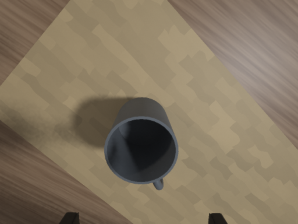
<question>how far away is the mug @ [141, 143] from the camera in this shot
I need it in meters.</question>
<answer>Looks like 0.328 meters.</answer>
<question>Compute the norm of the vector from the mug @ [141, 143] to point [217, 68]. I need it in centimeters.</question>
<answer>Just about 16.6 centimeters.</answer>
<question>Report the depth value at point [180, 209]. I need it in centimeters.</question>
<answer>36.9 centimeters or so.</answer>
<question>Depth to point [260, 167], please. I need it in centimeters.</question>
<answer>I'd estimate 35.0 centimeters.</answer>
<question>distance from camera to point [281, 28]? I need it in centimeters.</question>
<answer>29.2 centimeters.</answer>
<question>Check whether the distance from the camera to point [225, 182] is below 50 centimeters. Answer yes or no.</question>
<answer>Yes</answer>
